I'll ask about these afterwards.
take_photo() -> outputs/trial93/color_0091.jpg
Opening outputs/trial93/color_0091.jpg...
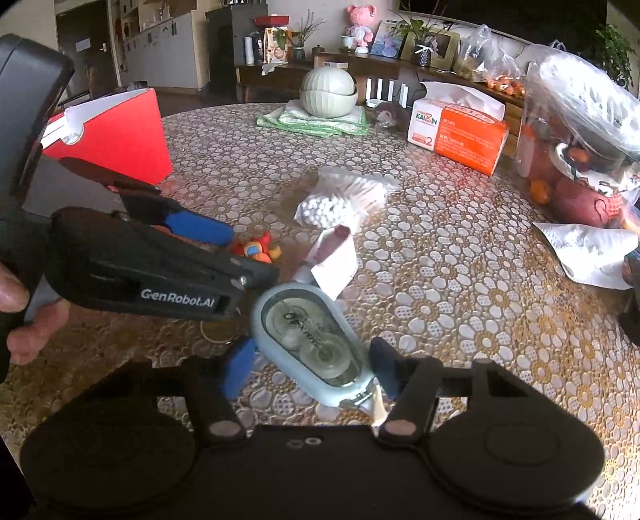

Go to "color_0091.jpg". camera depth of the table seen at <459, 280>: 20.2 centimeters
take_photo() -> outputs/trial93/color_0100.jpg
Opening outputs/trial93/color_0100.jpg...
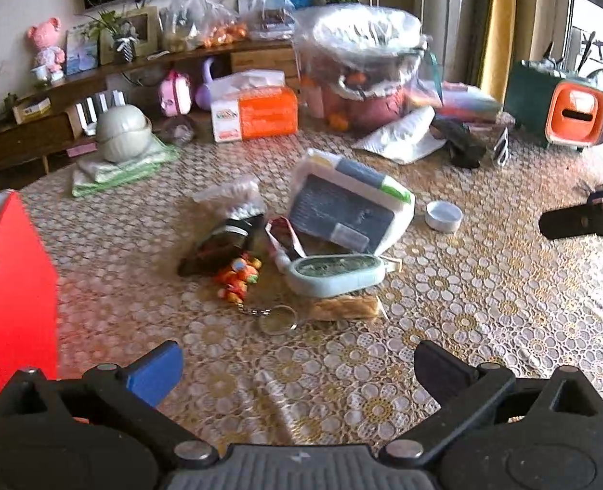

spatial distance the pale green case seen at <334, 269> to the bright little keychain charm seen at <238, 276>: 7.7 centimeters
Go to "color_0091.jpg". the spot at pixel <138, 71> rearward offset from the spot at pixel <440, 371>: 287.9 centimeters
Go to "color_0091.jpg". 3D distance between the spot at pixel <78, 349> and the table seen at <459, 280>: 27.7 centimeters
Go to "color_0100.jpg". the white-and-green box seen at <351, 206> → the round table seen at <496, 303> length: 15.3 centimeters
